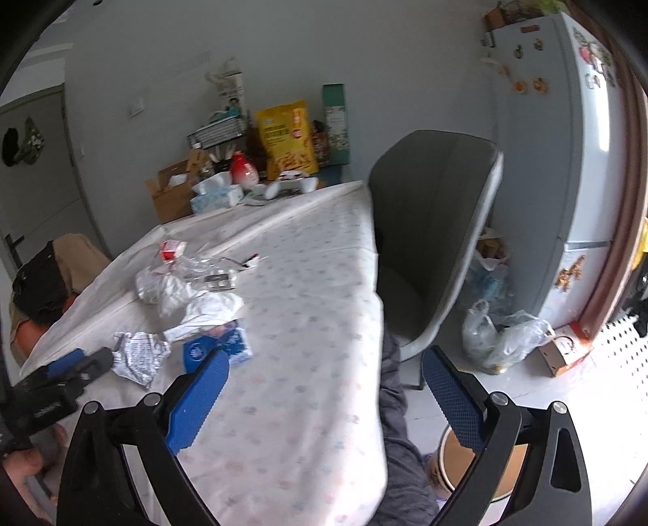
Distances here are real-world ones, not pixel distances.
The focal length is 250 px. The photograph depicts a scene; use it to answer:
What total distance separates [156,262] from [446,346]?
3.624 ft

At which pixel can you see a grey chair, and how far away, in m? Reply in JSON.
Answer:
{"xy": [429, 226], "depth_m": 0.627}

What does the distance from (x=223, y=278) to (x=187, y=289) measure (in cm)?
5.4

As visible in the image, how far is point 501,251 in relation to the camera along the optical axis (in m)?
0.959

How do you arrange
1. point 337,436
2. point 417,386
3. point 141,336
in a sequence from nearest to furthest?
1. point 337,436
2. point 141,336
3. point 417,386

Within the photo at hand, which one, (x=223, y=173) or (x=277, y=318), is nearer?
(x=277, y=318)

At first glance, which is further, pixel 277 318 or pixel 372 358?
pixel 277 318

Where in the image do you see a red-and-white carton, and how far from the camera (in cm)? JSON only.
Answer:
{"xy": [172, 249], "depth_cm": 36.7}

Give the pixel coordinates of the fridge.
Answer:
(567, 161)

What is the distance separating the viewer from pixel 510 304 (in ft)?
2.934

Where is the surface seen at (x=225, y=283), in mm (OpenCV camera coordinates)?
(-136, 9, 328)

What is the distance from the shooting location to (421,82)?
0.755m

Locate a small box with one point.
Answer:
(563, 352)

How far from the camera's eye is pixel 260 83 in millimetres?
821

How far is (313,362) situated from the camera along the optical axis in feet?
0.741

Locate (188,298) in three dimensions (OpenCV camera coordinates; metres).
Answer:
(-0.183, 0.028, 0.299)

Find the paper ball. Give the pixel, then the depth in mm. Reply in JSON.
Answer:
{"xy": [139, 356], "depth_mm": 204}

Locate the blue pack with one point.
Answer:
[227, 345]

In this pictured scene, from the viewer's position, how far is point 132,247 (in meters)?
0.564

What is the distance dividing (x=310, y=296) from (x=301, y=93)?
0.977 m

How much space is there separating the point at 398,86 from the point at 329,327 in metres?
1.055

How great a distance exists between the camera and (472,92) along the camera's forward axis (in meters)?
0.722

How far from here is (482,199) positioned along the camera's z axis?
384 millimetres
